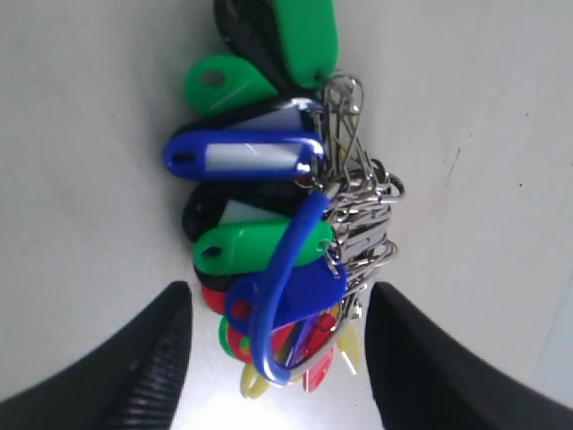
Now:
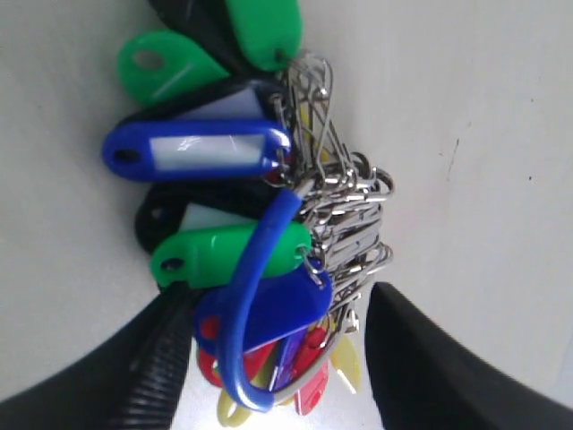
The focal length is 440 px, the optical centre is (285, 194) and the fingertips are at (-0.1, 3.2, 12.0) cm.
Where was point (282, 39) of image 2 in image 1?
[321, 62]
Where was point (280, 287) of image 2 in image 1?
[302, 275]
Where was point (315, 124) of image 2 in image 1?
[342, 134]
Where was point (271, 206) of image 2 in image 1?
[303, 205]
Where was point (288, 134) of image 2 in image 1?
[322, 143]
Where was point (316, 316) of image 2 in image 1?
[331, 303]
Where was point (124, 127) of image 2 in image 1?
[185, 134]
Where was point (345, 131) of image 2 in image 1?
[365, 140]
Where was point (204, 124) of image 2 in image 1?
[253, 133]
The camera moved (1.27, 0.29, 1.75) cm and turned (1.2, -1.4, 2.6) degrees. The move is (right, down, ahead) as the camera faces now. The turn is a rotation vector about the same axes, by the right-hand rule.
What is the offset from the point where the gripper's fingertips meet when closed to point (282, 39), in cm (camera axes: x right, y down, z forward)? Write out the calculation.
Same point in image 1: (321, 62)
Lens distortion: small
Without the rotation = (321, 62) rotated by (-1.2, 1.4, -2.6) degrees = (326, 70)
Shift in x = 326 - 282 = 44 px
Pixels from centre = 326 - 285 = 41 px
Depth = (focal length * move right - pixels from centre * move ahead) / shift = (440 * 1.27 - 41 * 1.75) / 44 = (558.8 - 71.75) / 44 = 487.05 / 44 = 11.1 cm
Right of the camera = (x - centre x) * depth / focal length = (282 - 285) * 11.1 / 440 = -0.1 cm
Down from the camera = (y - centre y) * depth / focal length = (39 - 194) * 11.1 / 440 = -3.9 cm
Offset = (right, down, depth) - fingertips = (-0.1, -3.9, 11.1) - (-0.1, 3.2, 12.0) = (0.0, -7.1, -0.9) cm
Between the fingers? no
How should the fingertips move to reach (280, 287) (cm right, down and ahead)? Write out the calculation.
Same point in image 1: (302, 275)
Lens distortion: small
Without the rotation = (302, 275) rotated by (-1.2, 1.4, -2.6) degrees = (317, 284)
Shift in x = 317 - 280 = 37 px
Pixels from centre = 317 - 285 = 32 px
Depth = (focal length * move right - pixels from centre * move ahead) / shift = (440 * 1.27 - 32 * 1.75) / 37 = (558.8 - 56) / 37 = 502.8 / 37 = 13.6 cm
Right of the camera = (x - centre x) * depth / focal length = (280 - 285) * 13.6 / 440 = -0.2 cm
Down from the camera = (y - centre y) * depth / focal length = (287 - 194) * 13.6 / 440 = 2.9 cm
Offset = (right, down, depth) - fingertips = (-0.2, 2.9, 13.6) - (-0.1, 3.2, 12.0) = (-0.1, -0.3, 1.6) cm
Between the fingers? no
